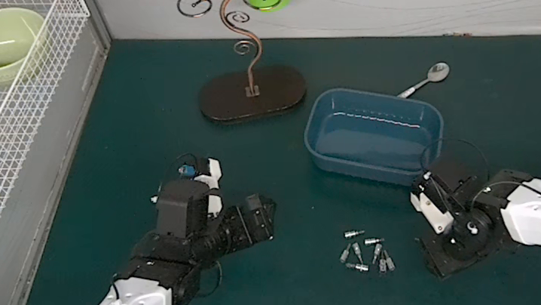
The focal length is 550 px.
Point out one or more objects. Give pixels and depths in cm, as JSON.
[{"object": "metal spoon", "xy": [438, 71], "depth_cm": 116.1}, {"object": "dark metal scroll cup stand", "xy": [231, 101], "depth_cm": 109.3}]
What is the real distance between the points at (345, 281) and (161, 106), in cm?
51.1
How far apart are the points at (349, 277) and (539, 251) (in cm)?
37.3
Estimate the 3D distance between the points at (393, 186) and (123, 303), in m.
0.54
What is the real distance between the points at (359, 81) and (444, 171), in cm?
44.9
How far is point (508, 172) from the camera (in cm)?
68.7
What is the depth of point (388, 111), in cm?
108.0
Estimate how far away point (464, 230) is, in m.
0.67
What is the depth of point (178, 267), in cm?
65.1
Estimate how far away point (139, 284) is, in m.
0.60
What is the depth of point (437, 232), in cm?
81.0
